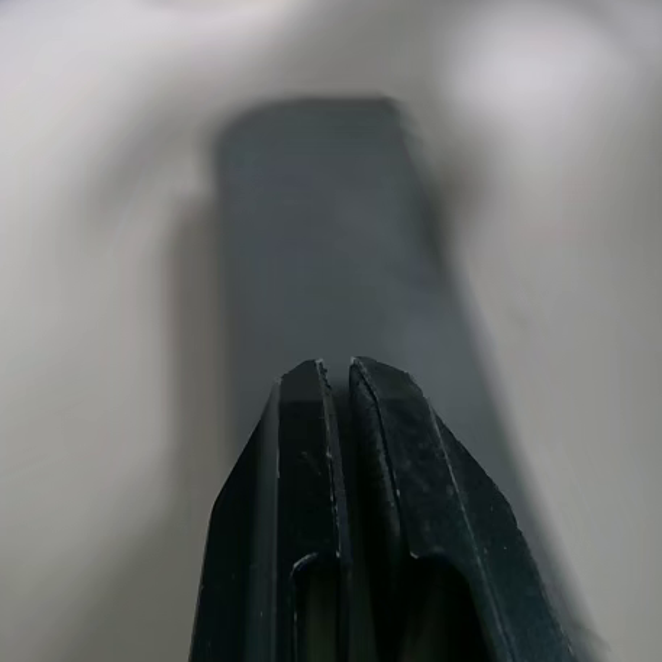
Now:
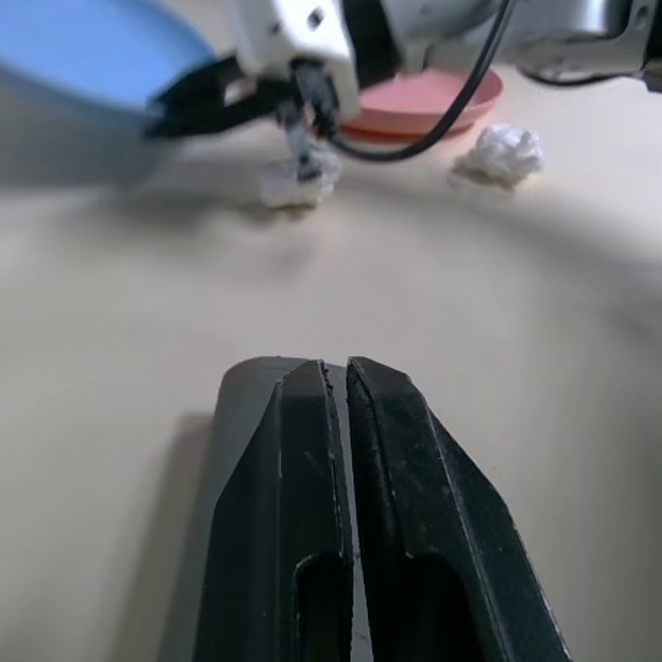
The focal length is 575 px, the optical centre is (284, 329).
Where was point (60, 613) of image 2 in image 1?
[87, 333]
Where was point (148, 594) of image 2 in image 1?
[167, 299]
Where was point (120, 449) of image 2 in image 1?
[97, 194]
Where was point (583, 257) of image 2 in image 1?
out of view
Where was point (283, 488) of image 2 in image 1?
on the gripper
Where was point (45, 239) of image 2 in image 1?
out of view
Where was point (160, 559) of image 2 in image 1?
[168, 271]
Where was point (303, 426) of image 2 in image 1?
on the gripper
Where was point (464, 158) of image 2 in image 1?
out of view
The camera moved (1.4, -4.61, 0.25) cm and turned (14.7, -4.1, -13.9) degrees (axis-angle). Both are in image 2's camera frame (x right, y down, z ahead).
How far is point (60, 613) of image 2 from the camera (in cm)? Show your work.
In image 1: (87, 333)
Lens distortion: small
Without the rotation = (87, 333) rotated by (-14.7, 4.1, 13.9) degrees = (114, 437)
Disparity in y = 437 - 613 = -176 px
Pixels from centre = 437 - 329 = 108 px
Depth = (focal length × move down - pixels from centre × move ahead) / disparity = (575 × (-4.61) - 108 × 0.25) / (-176) = (-2650.75 - 27) / (-176) = -2677.75 / (-176) = 15.2 cm
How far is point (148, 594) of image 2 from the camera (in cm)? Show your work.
In image 1: (167, 299)
Lens distortion: small
Without the rotation = (167, 299) rotated by (-14.7, 4.1, 13.9) degrees = (200, 424)
Disparity in y = 424 - 594 = -170 px
Pixels from centre = 424 - 329 = 95 px
Depth = (focal length × move down - pixels from centre × move ahead) / disparity = (575 × (-4.61) - 95 × 0.25) / (-170) = (-2650.75 - 23.75) / (-170) = -2674.5 / (-170) = 15.7 cm
